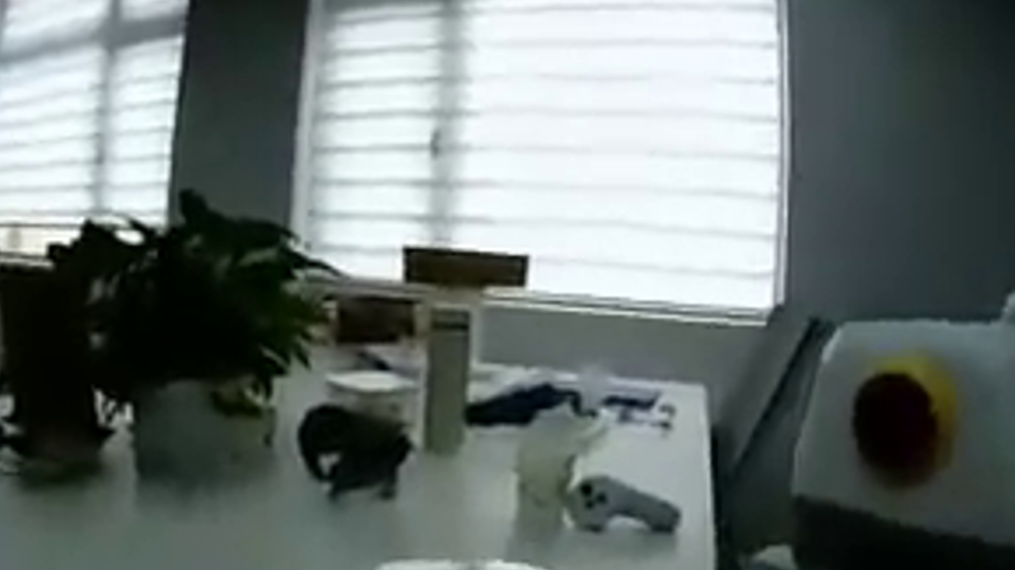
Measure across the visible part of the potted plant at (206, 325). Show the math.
True span ≈ 32.5 cm
Edges: (173, 222), (251, 462)
Apparent span = sqrt((251 - 173)^2 + (462 - 222)^2) = 252 px
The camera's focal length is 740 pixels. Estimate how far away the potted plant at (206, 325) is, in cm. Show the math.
Depth = focal length * true span / apparent span = 740 * 32.5 / 252 = 95.4 cm
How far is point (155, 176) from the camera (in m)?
3.010
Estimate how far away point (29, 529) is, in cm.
64.2
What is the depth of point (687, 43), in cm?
219.9
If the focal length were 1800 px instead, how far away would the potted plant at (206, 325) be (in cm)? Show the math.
Depth = focal length * true span / apparent span = 1800 * 32.5 / 252 = 232.1 cm
